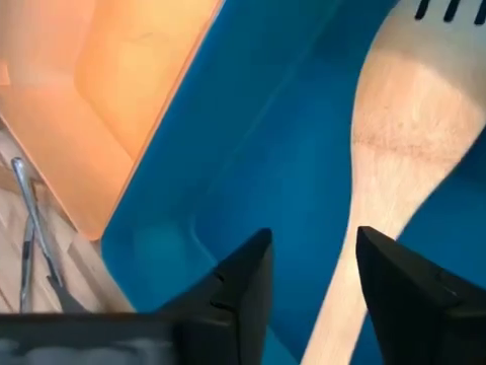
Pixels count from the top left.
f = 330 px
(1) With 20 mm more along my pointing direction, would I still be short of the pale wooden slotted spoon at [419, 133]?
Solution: yep
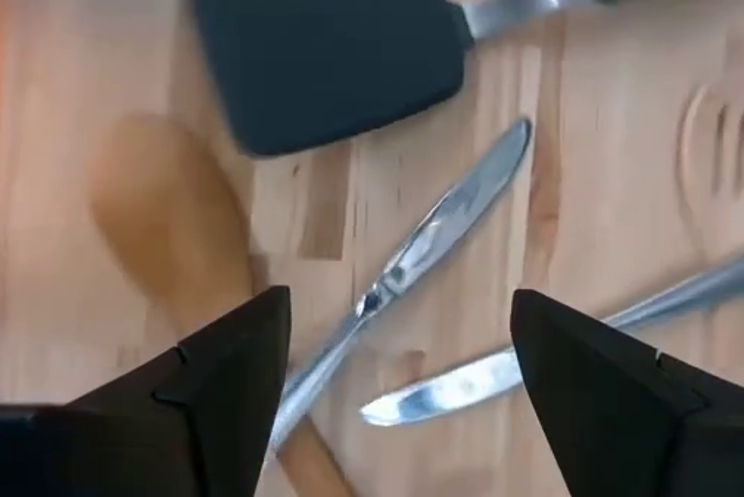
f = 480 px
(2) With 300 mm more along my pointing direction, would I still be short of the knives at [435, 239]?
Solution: nope
